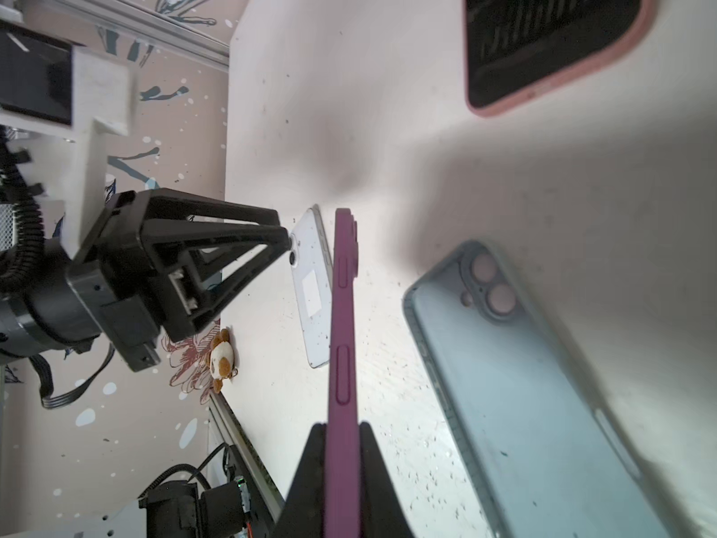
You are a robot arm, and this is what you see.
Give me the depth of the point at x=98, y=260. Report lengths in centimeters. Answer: ~13.3 cm.
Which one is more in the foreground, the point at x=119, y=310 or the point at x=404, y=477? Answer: The point at x=119, y=310.
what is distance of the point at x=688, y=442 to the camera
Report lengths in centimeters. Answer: ~11.1 cm.
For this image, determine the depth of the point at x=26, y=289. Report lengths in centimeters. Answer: ~14.3 cm.
